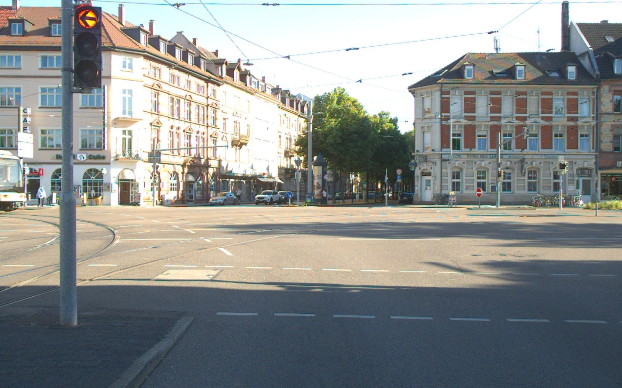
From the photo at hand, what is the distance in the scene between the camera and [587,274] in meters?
10.8

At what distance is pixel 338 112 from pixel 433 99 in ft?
45.2

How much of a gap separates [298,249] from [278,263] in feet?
8.96

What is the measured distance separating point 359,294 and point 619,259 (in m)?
7.47

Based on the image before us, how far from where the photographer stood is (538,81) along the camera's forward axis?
57.7m

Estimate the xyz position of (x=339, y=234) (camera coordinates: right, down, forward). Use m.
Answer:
(0.84, 1.17, 18.05)

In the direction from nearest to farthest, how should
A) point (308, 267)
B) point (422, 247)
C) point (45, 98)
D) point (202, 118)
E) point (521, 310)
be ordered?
point (521, 310) → point (308, 267) → point (422, 247) → point (45, 98) → point (202, 118)

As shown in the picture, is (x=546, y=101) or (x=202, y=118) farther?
(x=202, y=118)

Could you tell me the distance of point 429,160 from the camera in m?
58.5

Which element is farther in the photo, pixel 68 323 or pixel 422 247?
pixel 422 247

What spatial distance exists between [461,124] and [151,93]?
31.0 metres

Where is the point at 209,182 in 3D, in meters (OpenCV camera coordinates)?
(-12.42, -1.37, 73.40)

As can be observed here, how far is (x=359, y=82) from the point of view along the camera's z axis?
2372cm

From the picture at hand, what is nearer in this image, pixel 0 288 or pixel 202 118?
pixel 0 288

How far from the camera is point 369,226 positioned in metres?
21.6

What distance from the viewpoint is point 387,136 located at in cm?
7932

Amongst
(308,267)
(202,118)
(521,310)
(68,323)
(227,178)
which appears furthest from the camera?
(227,178)

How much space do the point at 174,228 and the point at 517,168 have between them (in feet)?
148

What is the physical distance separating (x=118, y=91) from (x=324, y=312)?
5441 centimetres

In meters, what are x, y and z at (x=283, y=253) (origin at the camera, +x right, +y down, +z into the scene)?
(-0.60, 1.23, 12.89)

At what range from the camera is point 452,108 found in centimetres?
5790

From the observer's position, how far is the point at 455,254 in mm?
13311

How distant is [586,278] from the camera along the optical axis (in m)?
10.2
